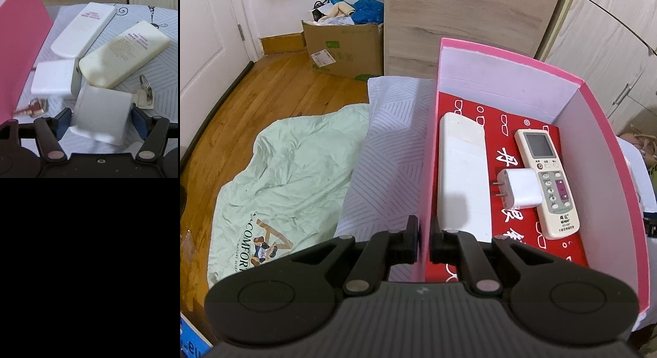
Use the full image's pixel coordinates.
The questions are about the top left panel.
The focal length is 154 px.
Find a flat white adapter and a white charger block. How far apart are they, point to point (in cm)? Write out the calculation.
Flat white adapter: at (54, 77), depth ≈ 18.3 cm
White charger block: at (103, 117), depth ≈ 13.1 cm
Offset in the image plane ≈ 6.7 cm
Depth offset = 18.3 − 13.1 = 5.2 cm
Distance = √(offset in the image plane² + depth offset²) = √(6.7² + 5.2²) = 8.5 cm
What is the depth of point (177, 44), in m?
0.203
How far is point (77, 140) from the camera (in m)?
0.167
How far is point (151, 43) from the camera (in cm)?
19.3
